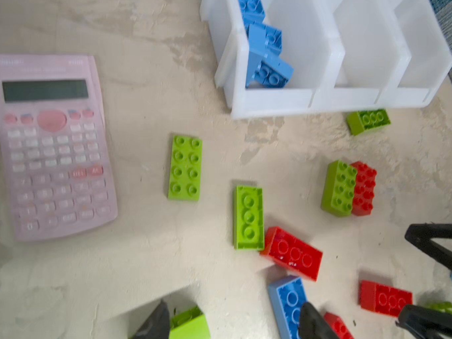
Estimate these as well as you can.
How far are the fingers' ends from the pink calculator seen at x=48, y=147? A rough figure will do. Estimated at 20 centimeters.
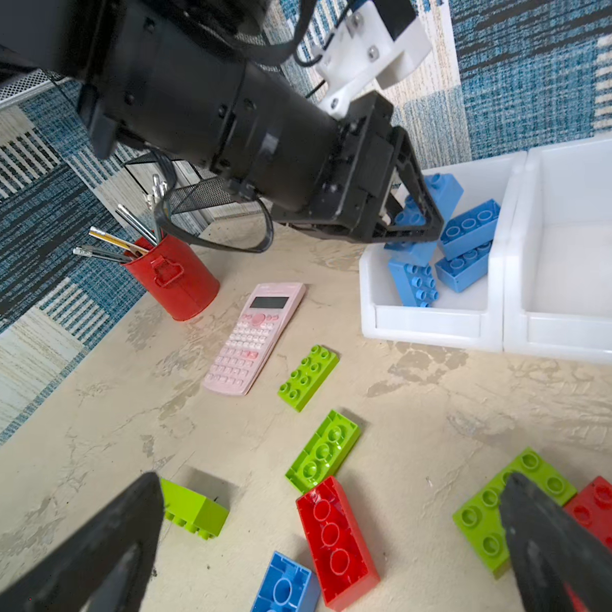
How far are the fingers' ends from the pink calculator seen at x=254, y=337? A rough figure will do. Estimated at 33 centimeters.
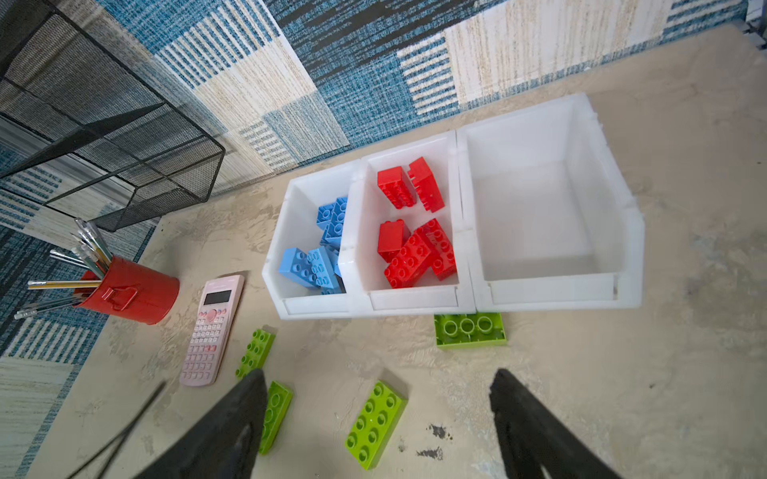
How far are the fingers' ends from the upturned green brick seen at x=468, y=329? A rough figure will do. Estimated at 19 centimeters.
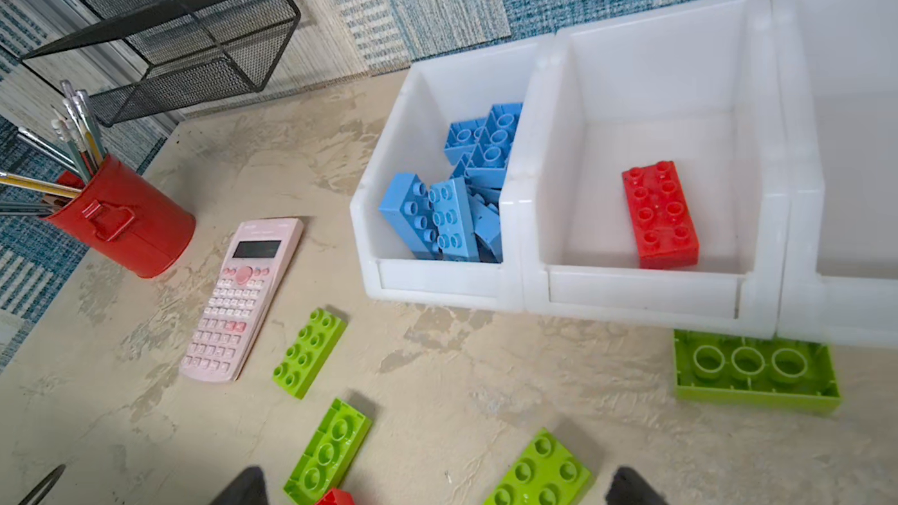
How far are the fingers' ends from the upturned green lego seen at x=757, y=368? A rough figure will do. Estimated at 20 centimeters.
